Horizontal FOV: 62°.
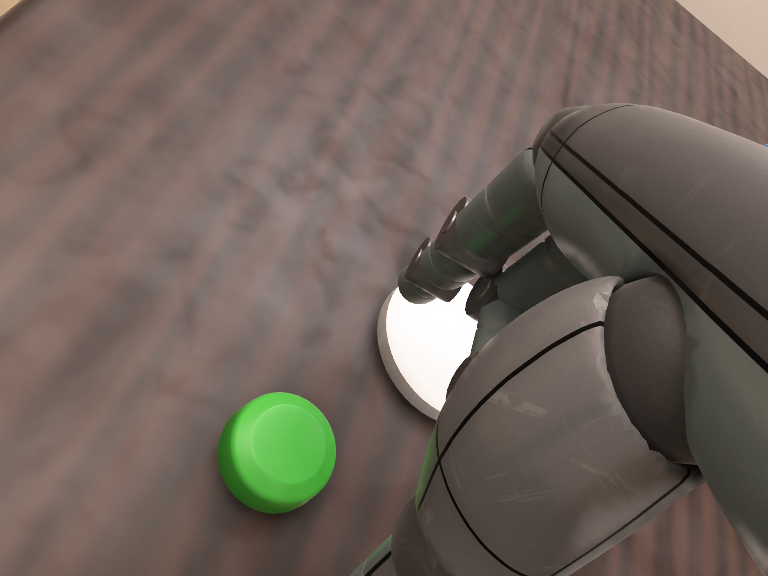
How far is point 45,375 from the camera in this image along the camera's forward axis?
0.692ft

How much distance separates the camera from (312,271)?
0.940ft

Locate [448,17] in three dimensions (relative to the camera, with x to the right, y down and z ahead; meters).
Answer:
(0.045, -0.190, 0.450)

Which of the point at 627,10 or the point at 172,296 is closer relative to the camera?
the point at 172,296

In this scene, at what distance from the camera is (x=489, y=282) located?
0.636ft

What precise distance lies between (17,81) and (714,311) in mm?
272

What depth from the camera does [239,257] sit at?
0.27 m

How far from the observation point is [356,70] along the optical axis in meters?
0.37

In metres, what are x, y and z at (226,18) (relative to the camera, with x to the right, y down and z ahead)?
(-0.082, -0.140, 0.334)

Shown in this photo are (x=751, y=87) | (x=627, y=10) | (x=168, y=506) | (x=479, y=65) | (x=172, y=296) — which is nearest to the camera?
(x=168, y=506)

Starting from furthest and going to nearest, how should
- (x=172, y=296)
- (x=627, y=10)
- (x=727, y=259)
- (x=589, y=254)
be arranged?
1. (x=627, y=10)
2. (x=172, y=296)
3. (x=589, y=254)
4. (x=727, y=259)

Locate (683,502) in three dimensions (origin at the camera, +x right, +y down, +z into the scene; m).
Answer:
(0.159, 0.114, 0.341)

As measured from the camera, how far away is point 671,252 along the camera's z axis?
0.09 metres

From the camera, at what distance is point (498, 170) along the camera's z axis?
0.40 m

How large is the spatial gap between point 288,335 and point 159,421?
63mm

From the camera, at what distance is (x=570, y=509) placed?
90 millimetres

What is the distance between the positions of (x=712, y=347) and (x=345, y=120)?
29.4 cm

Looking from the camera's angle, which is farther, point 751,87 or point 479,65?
point 751,87

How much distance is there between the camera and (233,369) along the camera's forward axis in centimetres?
24.6

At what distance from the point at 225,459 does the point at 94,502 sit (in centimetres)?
4.2

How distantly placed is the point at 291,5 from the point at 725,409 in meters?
0.36

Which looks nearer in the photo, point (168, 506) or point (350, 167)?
point (168, 506)
